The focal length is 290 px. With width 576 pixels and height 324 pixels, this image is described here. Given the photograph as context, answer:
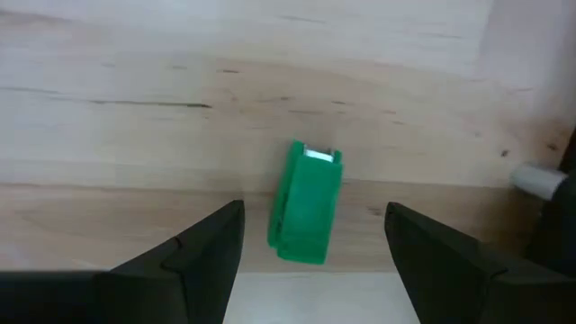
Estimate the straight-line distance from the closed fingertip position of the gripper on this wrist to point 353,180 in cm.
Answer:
1.9

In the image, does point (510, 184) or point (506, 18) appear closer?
point (506, 18)

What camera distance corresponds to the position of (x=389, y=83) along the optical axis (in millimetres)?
103

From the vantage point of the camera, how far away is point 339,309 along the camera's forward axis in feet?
0.425

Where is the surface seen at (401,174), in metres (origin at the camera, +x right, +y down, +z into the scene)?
(0.044, 0.004, 0.113)

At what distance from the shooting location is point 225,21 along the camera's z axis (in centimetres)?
9.1

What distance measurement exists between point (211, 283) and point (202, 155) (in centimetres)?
4.5

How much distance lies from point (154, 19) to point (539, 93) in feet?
0.457

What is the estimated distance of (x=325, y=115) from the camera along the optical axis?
10.3cm

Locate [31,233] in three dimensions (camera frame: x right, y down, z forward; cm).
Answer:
(-9.1, 2.5, 10.3)

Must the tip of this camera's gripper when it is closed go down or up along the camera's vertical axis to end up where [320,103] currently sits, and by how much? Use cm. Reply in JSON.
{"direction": "up", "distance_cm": 4.0}

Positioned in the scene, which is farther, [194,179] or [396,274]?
[396,274]

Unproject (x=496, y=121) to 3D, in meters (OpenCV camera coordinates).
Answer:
(0.080, -0.016, 0.112)

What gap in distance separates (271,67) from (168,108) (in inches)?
1.43

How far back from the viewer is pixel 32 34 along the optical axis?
8.6cm

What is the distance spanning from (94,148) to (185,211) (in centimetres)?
3.7

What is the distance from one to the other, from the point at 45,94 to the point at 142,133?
3.0 cm

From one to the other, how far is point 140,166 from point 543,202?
163 mm

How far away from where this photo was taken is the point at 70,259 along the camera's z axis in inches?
4.23

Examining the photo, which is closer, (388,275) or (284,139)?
(284,139)

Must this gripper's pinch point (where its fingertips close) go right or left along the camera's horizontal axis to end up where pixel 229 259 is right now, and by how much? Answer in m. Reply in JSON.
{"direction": "left", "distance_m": 0.028}

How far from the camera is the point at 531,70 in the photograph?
0.352 ft

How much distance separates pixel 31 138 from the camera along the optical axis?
0.308ft

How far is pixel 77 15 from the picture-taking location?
0.086 meters

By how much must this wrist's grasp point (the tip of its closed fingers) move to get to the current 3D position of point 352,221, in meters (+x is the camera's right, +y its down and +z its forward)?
(0.015, 0.005, 0.008)
